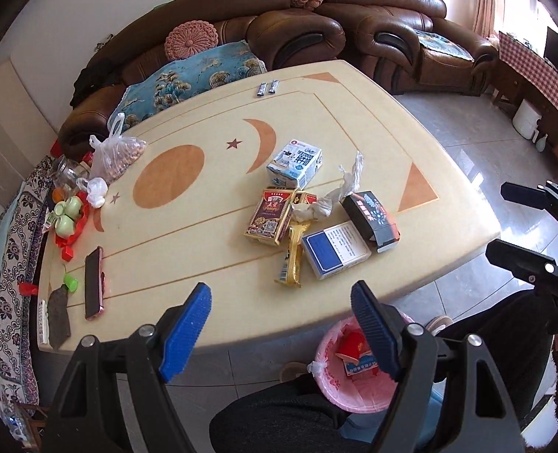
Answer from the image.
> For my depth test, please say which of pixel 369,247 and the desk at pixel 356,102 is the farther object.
the desk at pixel 356,102
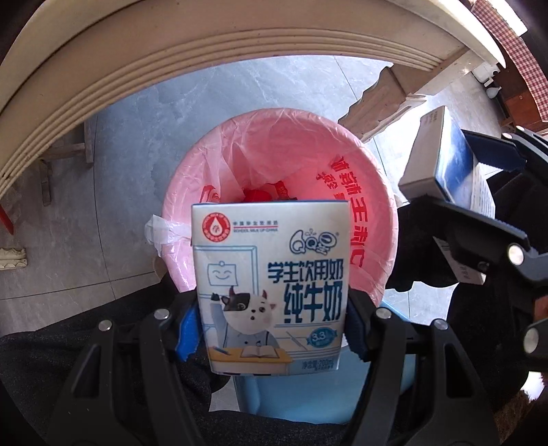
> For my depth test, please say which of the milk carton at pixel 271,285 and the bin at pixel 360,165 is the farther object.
the bin
